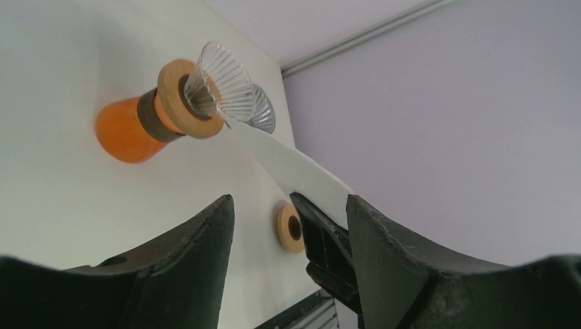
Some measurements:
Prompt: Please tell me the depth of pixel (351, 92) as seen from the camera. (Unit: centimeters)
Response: 93.0 cm

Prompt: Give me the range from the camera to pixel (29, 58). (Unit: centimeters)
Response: 35.3 cm

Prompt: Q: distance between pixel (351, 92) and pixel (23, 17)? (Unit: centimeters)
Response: 76.0 cm

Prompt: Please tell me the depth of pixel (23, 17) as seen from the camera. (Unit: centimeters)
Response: 35.9 cm

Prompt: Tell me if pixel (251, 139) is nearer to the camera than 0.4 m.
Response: yes

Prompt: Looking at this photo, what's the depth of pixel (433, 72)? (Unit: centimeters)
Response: 82.6 cm

